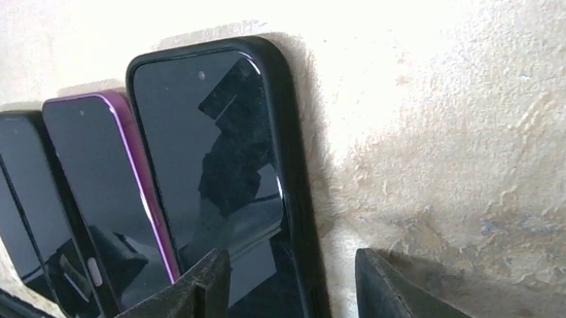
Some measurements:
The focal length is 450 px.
approach-axis distance from fingertips to the purple-edged phone = 76 millimetres.
side shift to align with the purple-edged phone = Left by 92 millimetres.
